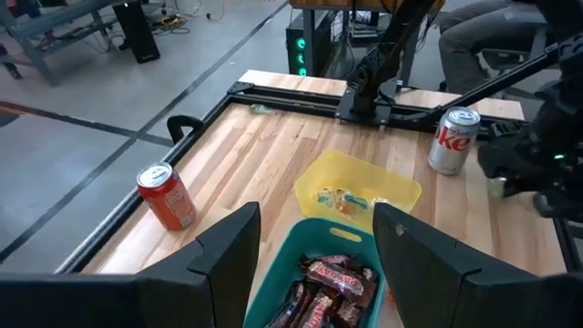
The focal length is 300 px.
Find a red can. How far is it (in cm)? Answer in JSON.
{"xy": [162, 190], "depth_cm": 46.1}
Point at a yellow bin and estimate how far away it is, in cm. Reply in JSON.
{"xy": [337, 171], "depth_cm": 57.4}
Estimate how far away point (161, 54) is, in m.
3.283
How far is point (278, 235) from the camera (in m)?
0.517
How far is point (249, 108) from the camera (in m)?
0.807
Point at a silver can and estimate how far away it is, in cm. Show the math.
Location: (456, 133)
Edges: (441, 172), (466, 108)
Apparent size = √((466 − 441)² + (172 − 108)²) = 69 px
Actual size ≈ 12.9 cm
Distance from the camera = focal length × actual size ÷ apparent size = 300 × 12.9 ÷ 69 = 56.1 cm
